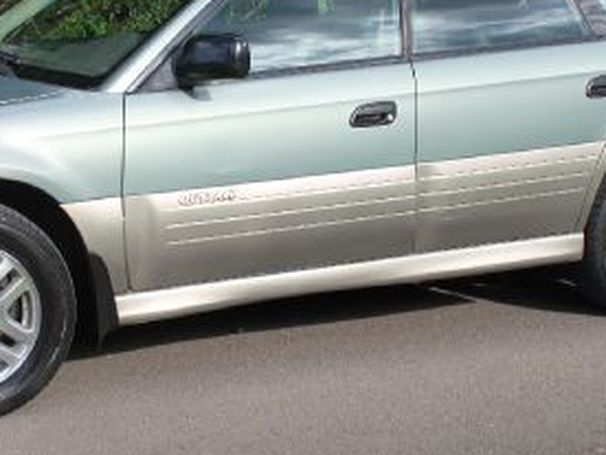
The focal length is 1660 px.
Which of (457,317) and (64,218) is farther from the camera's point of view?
(457,317)

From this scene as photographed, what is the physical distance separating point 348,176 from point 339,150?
0.11 metres

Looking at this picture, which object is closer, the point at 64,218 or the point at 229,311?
the point at 64,218

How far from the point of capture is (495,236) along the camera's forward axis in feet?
22.4

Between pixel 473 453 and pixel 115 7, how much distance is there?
2.33 meters

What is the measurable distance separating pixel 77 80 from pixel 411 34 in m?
1.40

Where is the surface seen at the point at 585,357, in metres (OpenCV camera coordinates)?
(1.12, 0.51, 6.69)

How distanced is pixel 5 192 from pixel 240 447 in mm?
1248

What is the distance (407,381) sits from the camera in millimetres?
6296

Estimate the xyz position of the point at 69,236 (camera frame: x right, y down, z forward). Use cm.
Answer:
(-84, 3, 595)

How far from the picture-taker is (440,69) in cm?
663

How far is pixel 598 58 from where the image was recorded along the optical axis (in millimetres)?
7018

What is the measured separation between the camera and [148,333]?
6.89m

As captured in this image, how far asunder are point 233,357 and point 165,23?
4.44ft

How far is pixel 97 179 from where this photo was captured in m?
5.87

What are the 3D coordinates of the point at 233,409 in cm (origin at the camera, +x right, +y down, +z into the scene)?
(-25, 64, 589)

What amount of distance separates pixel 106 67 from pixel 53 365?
3.69ft

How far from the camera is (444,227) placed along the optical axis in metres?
6.65

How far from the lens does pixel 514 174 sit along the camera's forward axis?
6781mm

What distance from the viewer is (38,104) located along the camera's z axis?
5861mm
